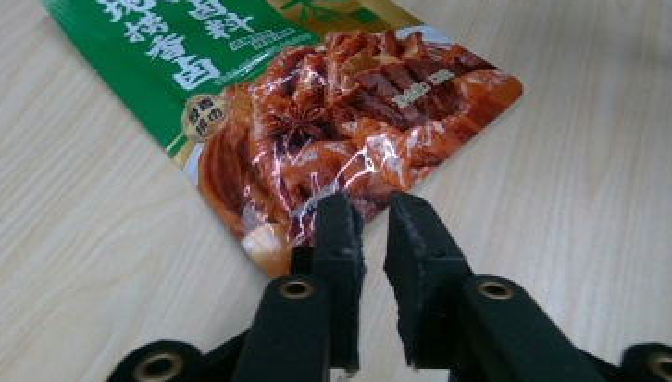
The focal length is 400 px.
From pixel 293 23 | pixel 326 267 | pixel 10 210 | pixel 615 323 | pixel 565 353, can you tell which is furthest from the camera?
pixel 293 23

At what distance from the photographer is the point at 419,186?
185 millimetres

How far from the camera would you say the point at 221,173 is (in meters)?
0.180

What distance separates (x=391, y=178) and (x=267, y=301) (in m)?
0.120

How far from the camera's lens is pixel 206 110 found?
0.193 meters

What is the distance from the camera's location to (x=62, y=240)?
170mm

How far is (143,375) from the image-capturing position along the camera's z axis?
56 mm

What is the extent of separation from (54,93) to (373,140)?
6.67 inches

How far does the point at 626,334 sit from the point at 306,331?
15.2 cm

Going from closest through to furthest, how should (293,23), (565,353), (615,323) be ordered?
(565,353)
(615,323)
(293,23)

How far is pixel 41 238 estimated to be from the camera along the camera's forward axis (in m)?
0.170

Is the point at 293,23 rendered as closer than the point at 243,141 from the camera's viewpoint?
No

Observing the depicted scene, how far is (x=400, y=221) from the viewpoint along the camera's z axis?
9.4 centimetres

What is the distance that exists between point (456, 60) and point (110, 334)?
20.8 centimetres

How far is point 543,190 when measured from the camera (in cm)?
18.4

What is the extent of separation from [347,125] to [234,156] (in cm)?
5.4

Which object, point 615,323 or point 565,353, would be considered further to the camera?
point 615,323

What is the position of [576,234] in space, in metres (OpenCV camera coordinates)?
(0.104, 0.019, 0.173)

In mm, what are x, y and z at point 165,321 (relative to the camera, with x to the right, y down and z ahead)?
(-66, 50, 153)

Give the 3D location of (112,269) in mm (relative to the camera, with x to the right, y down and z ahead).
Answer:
(-92, 32, 163)

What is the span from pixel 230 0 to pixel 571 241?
0.223m

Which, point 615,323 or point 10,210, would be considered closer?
point 615,323

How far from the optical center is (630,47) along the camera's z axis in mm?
233
